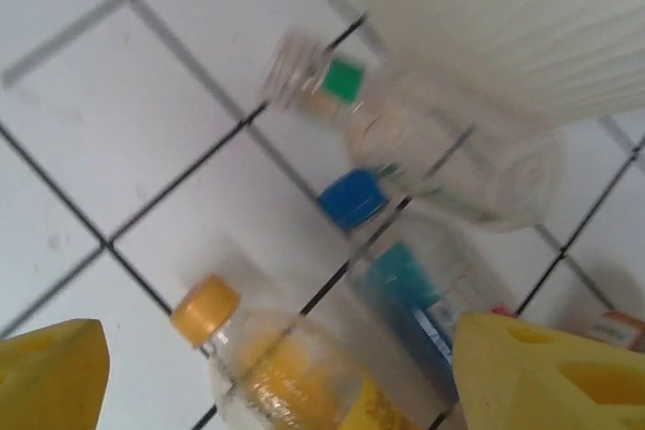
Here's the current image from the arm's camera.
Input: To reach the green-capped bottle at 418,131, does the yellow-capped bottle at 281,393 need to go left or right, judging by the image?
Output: Right
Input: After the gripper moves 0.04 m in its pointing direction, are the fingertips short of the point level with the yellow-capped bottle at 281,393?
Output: Yes
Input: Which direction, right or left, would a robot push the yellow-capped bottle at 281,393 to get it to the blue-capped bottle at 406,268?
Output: Right
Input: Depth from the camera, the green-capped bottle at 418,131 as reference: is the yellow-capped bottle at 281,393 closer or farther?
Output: Closer
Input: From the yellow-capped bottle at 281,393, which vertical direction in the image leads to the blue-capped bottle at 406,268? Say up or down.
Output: Up
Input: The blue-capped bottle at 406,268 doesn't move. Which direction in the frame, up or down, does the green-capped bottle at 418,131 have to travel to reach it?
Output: Down
